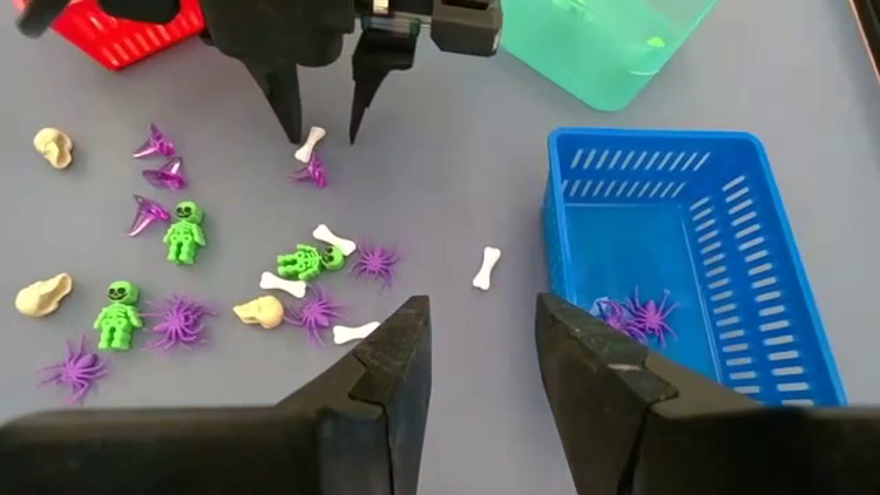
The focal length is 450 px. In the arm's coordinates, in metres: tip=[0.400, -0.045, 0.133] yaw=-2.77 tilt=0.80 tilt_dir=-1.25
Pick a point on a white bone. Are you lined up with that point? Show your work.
White bone: at (490, 252)
Spot straight below the gripper: (445, 392)
Gap right in the picture ≈ 0.026 m
Gap up in the picture ≈ 0.076 m
Picture right, in the arm's axes = (cos(yaw), sin(yaw)) = (cos(-2.77), sin(-2.77)) = (-0.932, -0.363)
Picture up, in the arm's axes = (-sin(yaw), cos(yaw)) = (0.363, -0.932)
Move = gap right × picture right + gap up × picture up = 0.026 × (-0.932, -0.363) + 0.076 × (0.363, -0.932) = (0.003, -0.080) m
Target = tip + move = (0.400, -0.045) + (0.003, -0.080) = (0.403, -0.125) m
Distance to move = √(0.003² + (-0.080)²) = 0.080 m
Lined up (within 0.02 m)? 0.080 ≥ 0.02, so no
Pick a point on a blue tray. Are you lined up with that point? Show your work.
Blue tray: at (664, 212)
Spot straight below the gripper: (445, 392)
Gap right in the picture ≈ 0.135 m
Gap up in the picture ≈ 0.104 m
Picture right, in the arm's axes = (cos(yaw), sin(yaw)) = (cos(-2.77), sin(-2.77)) = (-0.932, -0.363)
Picture up, in the arm's axes = (-sin(yaw), cos(yaw)) = (0.363, -0.932)
Move = gap right × picture right + gap up × picture up = 0.135 × (-0.932, -0.363) + 0.104 × (0.363, -0.932) = (-0.088, -0.146) m
Target = tip + move = (0.400, -0.045) + (-0.088, -0.146) = (0.312, -0.191) m
Distance to move = √((-0.088)² + (-0.146)²) = 0.170 m
Lined up (within 0.02 m)? 0.170 ≥ 0.02, so no
